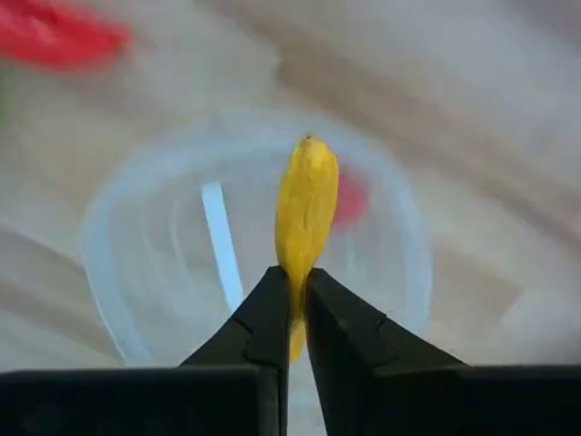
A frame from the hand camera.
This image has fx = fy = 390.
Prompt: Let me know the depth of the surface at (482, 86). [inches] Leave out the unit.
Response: 7.9

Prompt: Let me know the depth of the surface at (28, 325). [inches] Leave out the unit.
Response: 10.8

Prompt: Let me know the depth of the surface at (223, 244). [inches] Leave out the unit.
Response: 9.3

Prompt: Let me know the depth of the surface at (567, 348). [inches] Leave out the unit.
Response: 10.5

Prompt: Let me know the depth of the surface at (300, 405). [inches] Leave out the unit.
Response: 11.4

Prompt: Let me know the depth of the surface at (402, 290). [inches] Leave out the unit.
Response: 9.8

